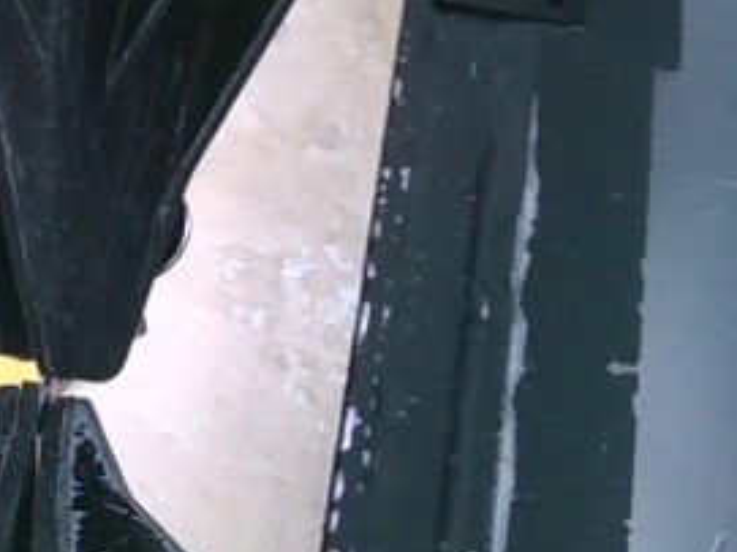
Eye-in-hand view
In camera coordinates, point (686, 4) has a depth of 23 inches.
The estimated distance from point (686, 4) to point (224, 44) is 19 inches.
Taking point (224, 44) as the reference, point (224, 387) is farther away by 13 inches.
